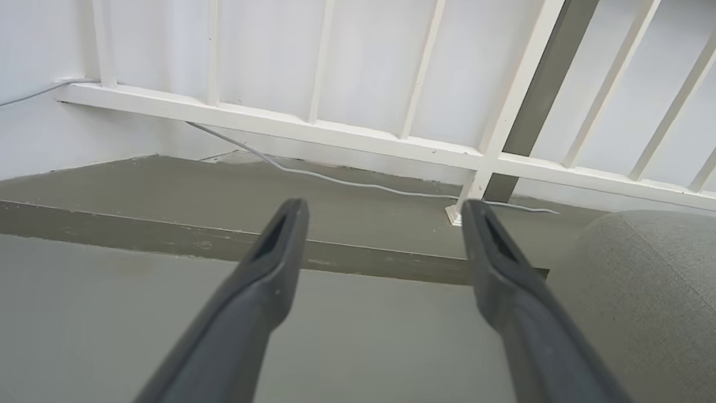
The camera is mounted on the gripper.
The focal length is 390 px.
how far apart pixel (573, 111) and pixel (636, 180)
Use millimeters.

Straight-line distance, pixel (573, 111) to pixel (636, 180): 247 millimeters.

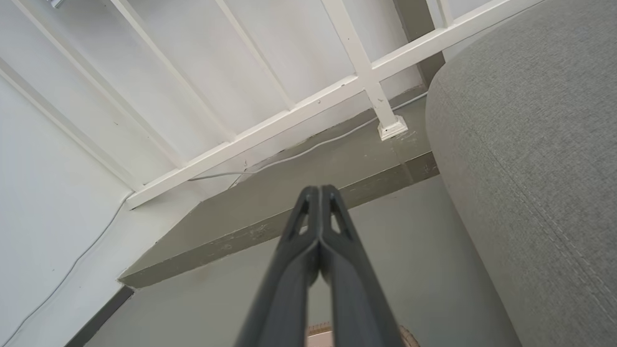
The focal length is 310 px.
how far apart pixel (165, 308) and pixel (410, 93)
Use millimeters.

Straight-line distance, pixel (165, 308) to pixel (410, 93): 952 millimeters.

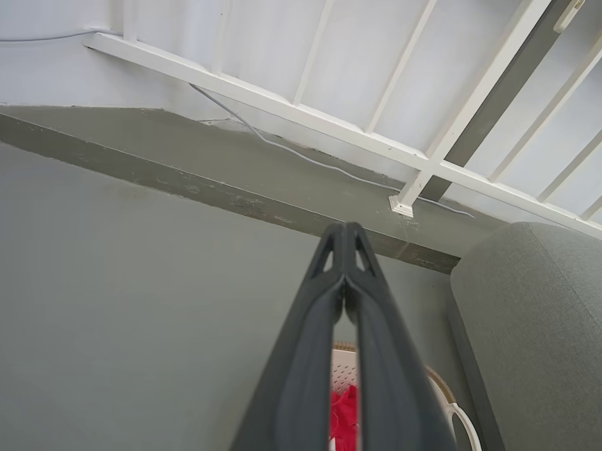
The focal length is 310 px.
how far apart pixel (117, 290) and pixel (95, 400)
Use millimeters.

Straight-line distance, pixel (117, 290) to pixel (95, 400): 175 millimeters.

